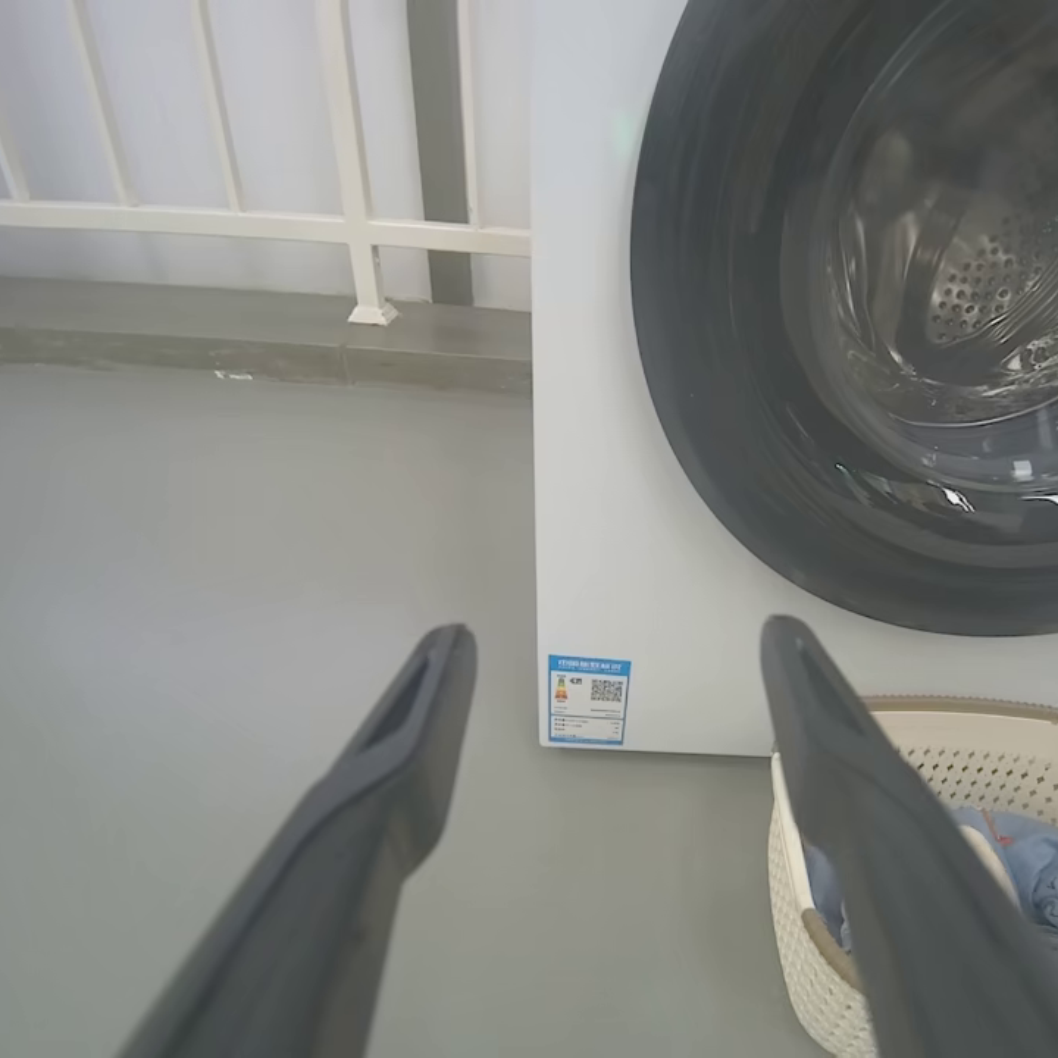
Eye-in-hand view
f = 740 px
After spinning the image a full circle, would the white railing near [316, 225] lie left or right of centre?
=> Left
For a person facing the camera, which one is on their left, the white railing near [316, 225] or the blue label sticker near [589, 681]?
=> The blue label sticker
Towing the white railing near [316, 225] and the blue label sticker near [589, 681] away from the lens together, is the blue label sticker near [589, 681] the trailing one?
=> Yes
